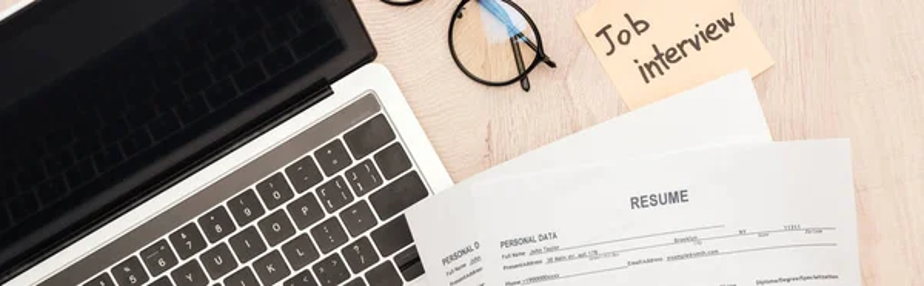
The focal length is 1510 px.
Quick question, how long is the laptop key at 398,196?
0.030 metres or so.
